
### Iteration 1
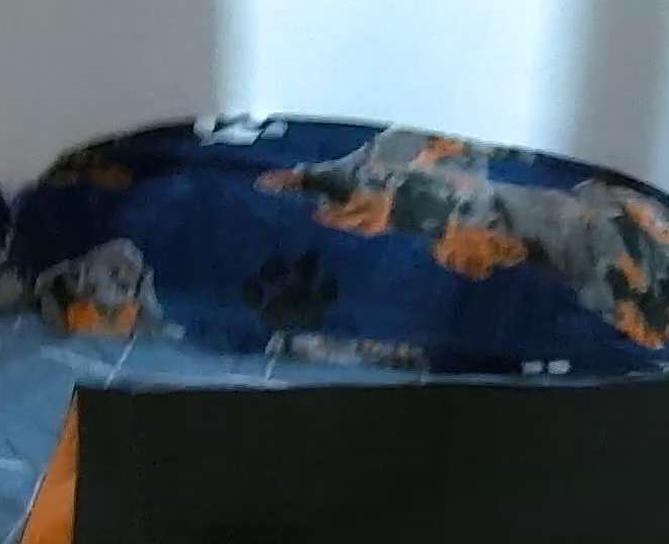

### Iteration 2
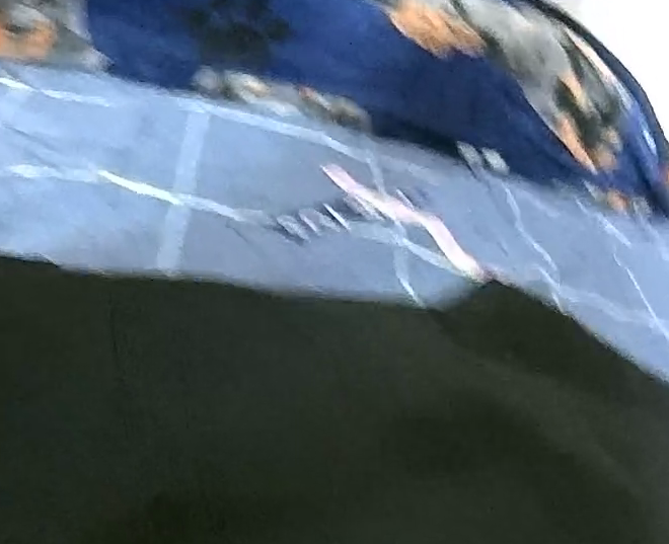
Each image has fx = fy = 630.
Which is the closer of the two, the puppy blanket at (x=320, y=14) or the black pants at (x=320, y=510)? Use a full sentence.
Of the two, the puppy blanket at (x=320, y=14) and the black pants at (x=320, y=510), the one nearest the camera is the black pants.

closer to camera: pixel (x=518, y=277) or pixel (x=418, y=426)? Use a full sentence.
Between pixel (x=518, y=277) and pixel (x=418, y=426), the one that comes first in depth is pixel (x=418, y=426).

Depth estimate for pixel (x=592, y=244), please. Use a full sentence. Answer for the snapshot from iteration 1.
Looking through the camera, pixel (x=592, y=244) is about 52.5 cm away.

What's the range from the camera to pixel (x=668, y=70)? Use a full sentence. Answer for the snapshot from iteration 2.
Pixel (x=668, y=70) appears at a camera distance of 70.8 cm.

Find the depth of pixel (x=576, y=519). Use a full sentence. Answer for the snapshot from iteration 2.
Pixel (x=576, y=519) appears at a camera distance of 21.3 cm.

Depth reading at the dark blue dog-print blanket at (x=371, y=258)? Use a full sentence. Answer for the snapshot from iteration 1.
Looking through the camera, the dark blue dog-print blanket at (x=371, y=258) is about 50.1 cm away.

